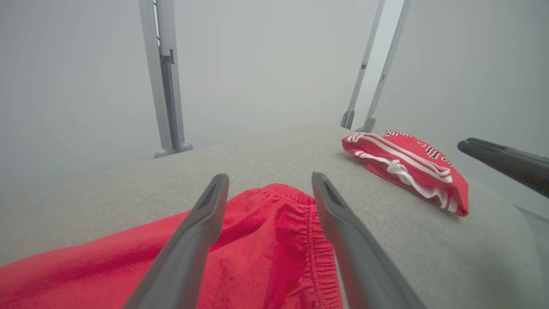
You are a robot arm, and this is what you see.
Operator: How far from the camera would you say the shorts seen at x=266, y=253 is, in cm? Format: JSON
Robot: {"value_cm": 14.5}
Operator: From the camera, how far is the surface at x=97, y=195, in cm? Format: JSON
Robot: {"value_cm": 24.7}
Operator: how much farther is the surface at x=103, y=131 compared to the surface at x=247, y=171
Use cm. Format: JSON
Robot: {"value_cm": 17.0}
